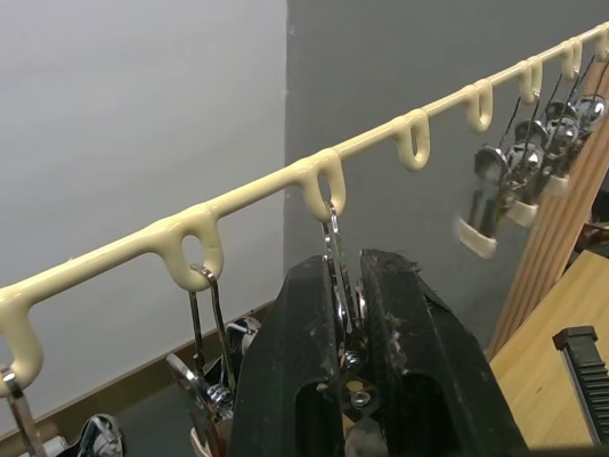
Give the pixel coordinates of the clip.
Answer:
(342, 301)

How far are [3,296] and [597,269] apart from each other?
61.9 cm

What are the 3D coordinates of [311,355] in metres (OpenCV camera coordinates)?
(0.001, 0.019, 0.067)

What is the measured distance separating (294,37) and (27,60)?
515mm

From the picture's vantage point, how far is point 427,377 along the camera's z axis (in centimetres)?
6.2

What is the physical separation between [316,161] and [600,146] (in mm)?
421

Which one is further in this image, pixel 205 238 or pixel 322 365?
pixel 205 238

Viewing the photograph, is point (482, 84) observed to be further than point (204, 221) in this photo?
Yes

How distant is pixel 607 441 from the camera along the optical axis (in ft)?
0.56

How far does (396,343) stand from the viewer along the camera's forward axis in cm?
6.7

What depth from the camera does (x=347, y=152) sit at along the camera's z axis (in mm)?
124

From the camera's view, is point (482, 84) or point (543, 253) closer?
point (482, 84)

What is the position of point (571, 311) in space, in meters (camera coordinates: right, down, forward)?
(0.285, 0.089, 0.462)

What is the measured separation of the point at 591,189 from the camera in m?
0.44

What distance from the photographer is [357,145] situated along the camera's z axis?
0.418ft

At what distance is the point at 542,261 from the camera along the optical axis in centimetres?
49.1

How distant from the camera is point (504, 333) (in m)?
0.55
